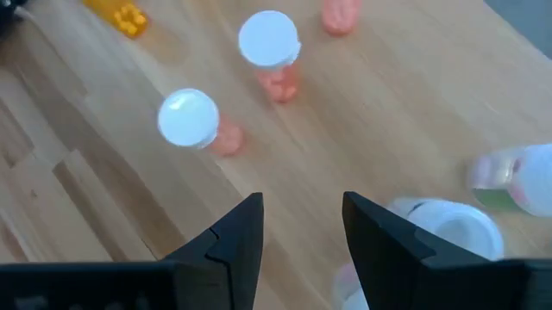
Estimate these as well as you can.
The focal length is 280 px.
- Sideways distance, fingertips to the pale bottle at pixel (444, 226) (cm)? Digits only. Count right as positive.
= 5.3
